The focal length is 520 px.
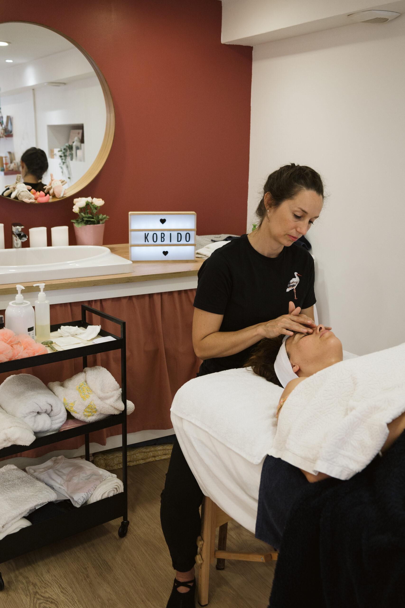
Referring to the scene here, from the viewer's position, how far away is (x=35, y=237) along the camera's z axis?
251 cm

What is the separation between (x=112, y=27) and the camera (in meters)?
2.65

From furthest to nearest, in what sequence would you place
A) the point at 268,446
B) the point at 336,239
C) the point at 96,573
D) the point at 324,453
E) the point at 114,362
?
the point at 336,239 → the point at 114,362 → the point at 96,573 → the point at 268,446 → the point at 324,453

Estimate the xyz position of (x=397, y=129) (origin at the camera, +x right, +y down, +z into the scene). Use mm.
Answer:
(879, -786, 2334)

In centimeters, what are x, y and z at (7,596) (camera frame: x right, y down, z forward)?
(-60, 91, 161)

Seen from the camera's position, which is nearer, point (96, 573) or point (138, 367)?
point (96, 573)

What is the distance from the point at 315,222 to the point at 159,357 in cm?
113

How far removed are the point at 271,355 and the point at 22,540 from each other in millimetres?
982

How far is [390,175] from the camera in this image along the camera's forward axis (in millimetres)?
2391

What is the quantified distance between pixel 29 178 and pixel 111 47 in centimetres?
81

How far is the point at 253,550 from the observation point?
1.81m

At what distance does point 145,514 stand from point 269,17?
245cm

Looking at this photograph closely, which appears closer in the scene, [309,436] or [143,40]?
[309,436]

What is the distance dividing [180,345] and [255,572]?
1024 mm

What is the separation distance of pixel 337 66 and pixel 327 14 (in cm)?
27

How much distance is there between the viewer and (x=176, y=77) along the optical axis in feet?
9.57

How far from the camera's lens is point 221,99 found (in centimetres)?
310

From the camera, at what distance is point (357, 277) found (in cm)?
261

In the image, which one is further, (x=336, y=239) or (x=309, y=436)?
(x=336, y=239)

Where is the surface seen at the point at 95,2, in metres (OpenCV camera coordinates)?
(-0.53, -1.50, 2.57)

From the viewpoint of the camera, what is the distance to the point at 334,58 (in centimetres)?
259

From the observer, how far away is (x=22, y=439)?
1.52 m

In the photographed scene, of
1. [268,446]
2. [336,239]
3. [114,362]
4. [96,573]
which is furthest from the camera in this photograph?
[336,239]
